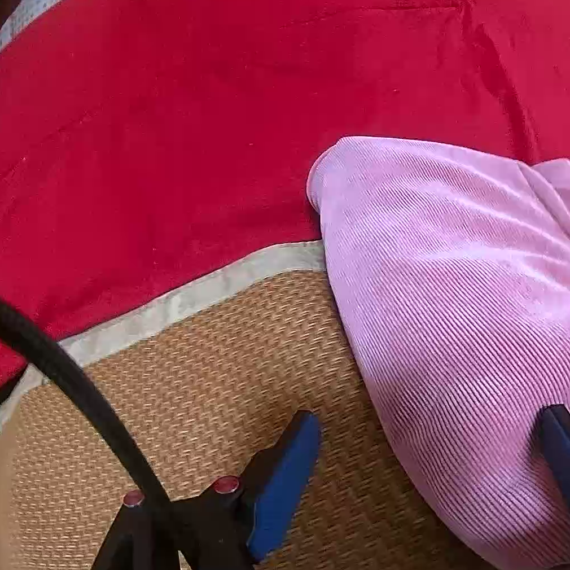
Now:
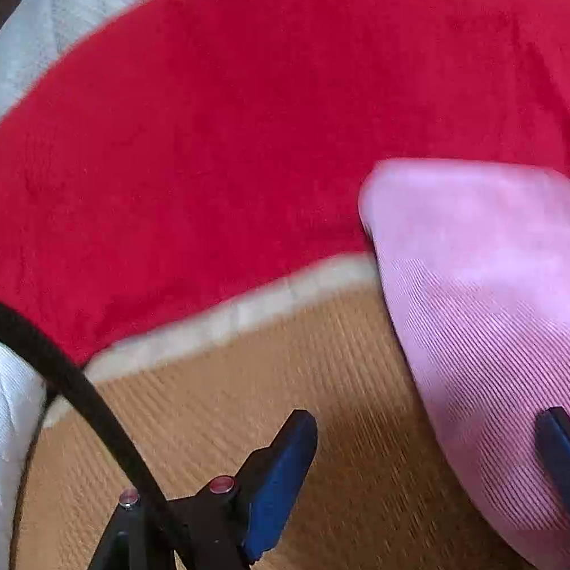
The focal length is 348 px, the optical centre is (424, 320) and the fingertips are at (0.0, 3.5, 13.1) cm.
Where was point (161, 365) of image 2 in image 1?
[93, 363]
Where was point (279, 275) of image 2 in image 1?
[213, 266]
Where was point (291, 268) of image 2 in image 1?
[226, 257]
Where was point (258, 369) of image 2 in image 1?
[189, 363]
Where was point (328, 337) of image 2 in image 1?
[263, 329]
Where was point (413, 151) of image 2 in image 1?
[357, 130]
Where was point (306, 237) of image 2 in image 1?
[241, 224]
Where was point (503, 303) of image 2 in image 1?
[470, 292]
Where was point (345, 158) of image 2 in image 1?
[285, 141]
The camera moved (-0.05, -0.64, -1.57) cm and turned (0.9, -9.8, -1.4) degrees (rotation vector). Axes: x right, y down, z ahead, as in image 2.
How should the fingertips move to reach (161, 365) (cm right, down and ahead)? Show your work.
Match in image 1: (93, 363)
Lens distortion: too large to triangulate
Depth by eye ≈ 24.5 cm
Right of the camera ≈ -23.7 cm
Down from the camera ≈ 4.1 cm
Offset = (right, down, depth) - fingertips = (-23.7, 4.1, 24.5) - (0.0, 3.5, 13.1) = (-23.7, 0.6, 11.4) cm
Would the fingertips close on that exact spot? no
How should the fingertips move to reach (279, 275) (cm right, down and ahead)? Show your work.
Match in image 1: (213, 266)
Lens distortion: too large to triangulate
Depth by eye ≈ 31.3 cm
Right of the camera ≈ -14.0 cm
Down from the camera ≈ -4.3 cm
Offset = (right, down, depth) - fingertips = (-14.0, -4.3, 31.3) - (0.0, 3.5, 13.1) = (-14.0, -7.8, 18.2) cm
Would the fingertips close on that exact spot? no
